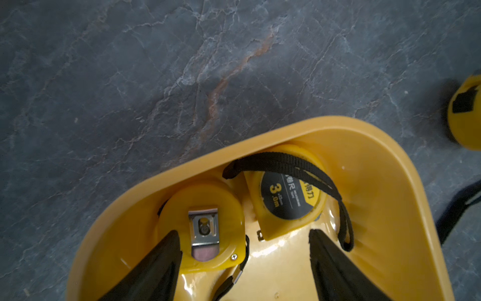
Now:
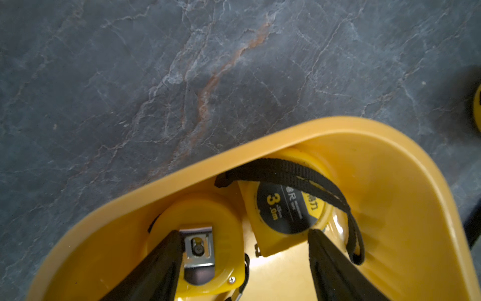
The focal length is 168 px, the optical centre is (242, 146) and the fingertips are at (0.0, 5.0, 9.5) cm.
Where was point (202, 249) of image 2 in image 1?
[207, 229]
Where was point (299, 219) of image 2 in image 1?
[298, 206]
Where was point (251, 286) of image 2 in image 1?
[251, 269]
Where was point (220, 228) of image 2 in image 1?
[224, 210]
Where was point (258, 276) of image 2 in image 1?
[258, 260]
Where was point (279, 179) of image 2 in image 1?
[282, 169]
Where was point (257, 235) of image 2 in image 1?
[260, 220]
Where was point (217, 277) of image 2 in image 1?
[221, 253]
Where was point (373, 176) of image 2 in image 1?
[360, 169]
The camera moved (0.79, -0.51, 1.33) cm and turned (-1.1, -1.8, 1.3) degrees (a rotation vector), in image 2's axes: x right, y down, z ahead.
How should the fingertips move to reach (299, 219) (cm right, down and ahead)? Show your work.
Same point in image 1: (298, 206)
Lens distortion: small
Corrected for the turn = (298, 206) rotated by (1.1, 1.8, -1.3) degrees = (305, 202)
Parallax in y = 202 - 219 = -17 px
Pixels from centre = 202 - 146 = 56 px
Depth = (focal length · move down - pixels from centre · move ahead) / parallax = (168 · (-0.51) - 56 · 1.33) / (-17) = (-85.68 - 74.48) / (-17) = -160.16 / (-17) = 9.4 cm
Right of the camera ≈ 3.2 cm
Down from the camera ≈ 3.8 cm
From the fingertips = (right, down, depth) - fingertips = (3.2, 3.8, 9.4) - (0.0, 5.0, 9.5) = (3.2, -1.2, -0.1) cm
Between the fingers? maybe
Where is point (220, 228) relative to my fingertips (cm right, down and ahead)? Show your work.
Same point in image 1: (224, 210)
Lens distortion: small, but non-square pixels can throw off triangulation
Depth by eye ≈ 9.9 cm
Right of the camera ≈ -1.3 cm
Down from the camera ≈ 4.5 cm
From the fingertips = (right, down, depth) - fingertips = (-1.3, 4.5, 9.9) - (0.0, 5.0, 9.5) = (-1.3, -0.5, 0.4) cm
Between the fingers? maybe
